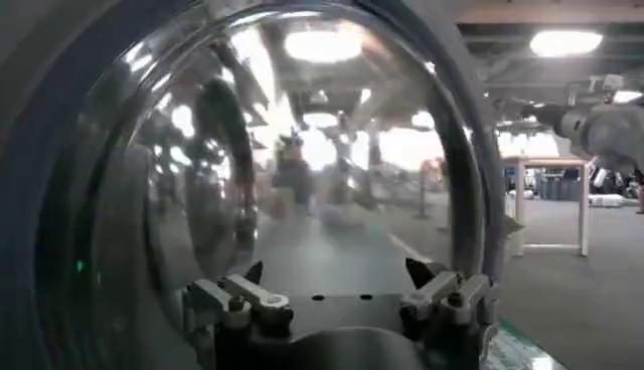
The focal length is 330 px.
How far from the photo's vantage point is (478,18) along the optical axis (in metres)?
5.525

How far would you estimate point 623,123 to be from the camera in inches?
21.07

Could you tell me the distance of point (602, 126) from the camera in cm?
55.8

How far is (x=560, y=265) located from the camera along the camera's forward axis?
2182mm

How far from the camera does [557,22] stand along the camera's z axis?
5402mm

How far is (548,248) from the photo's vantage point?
255.1cm

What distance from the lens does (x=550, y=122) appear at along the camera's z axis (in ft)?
2.232

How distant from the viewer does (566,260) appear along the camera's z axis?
2280 mm

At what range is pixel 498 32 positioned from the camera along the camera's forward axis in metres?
6.120
